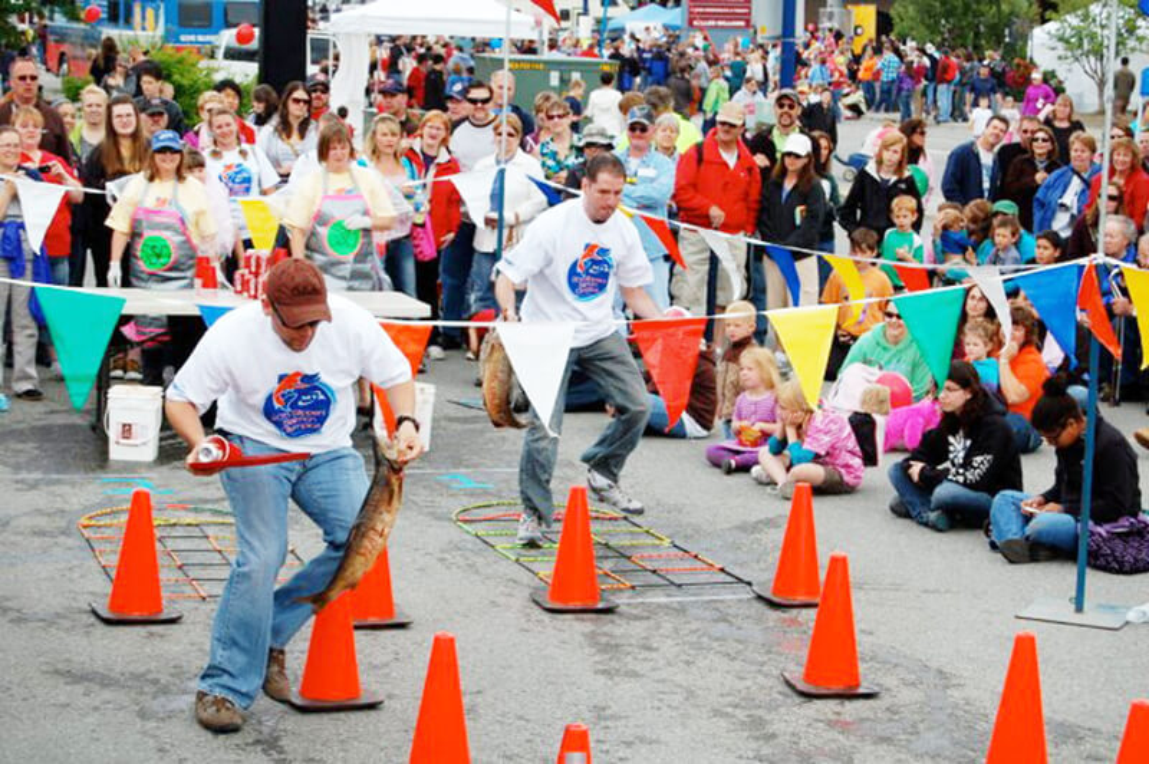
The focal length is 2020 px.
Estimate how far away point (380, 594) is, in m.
8.695
